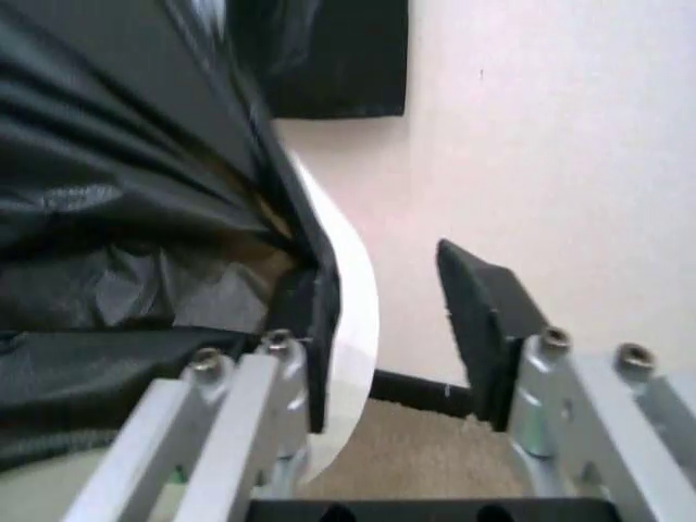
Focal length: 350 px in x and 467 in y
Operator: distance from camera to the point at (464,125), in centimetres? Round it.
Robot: Somewhere near 42 cm.
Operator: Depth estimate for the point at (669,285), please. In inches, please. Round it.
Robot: The point at (669,285) sits about 16 in away.
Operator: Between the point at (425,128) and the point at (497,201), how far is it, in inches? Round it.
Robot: The distance is about 4 in.
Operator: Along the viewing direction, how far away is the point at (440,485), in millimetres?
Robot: It's 548 mm away.
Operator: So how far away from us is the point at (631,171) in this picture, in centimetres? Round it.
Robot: Roughly 38 cm.
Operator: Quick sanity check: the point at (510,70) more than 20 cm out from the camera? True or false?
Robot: True.
